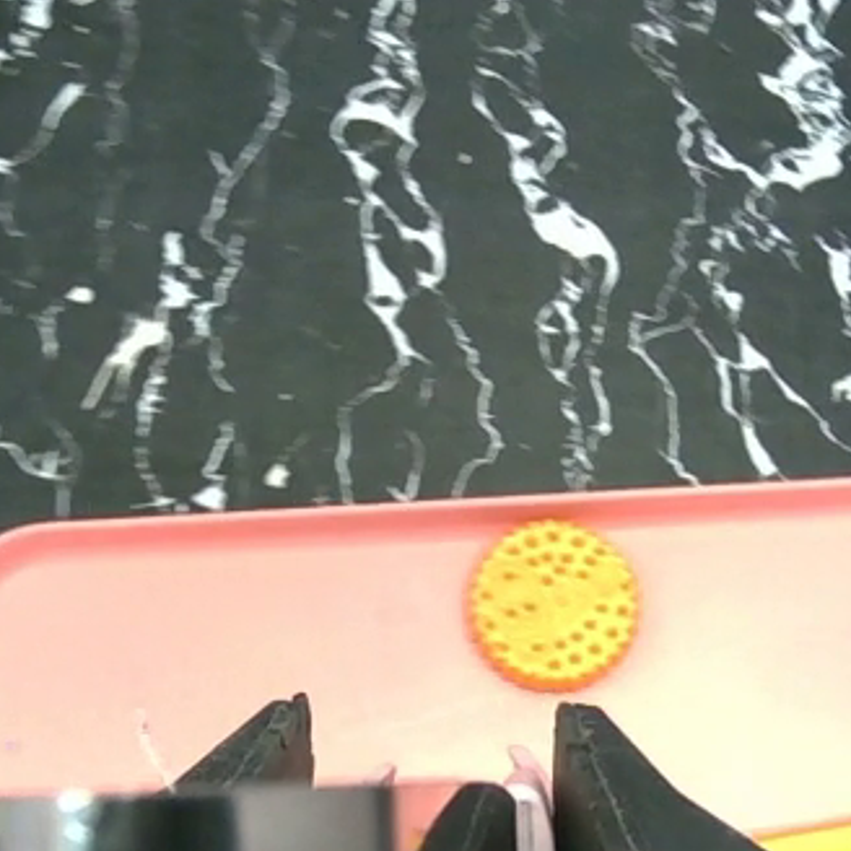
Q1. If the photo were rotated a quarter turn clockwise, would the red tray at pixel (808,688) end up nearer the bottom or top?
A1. bottom

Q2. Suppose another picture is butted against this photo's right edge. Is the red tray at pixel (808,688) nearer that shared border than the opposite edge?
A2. yes

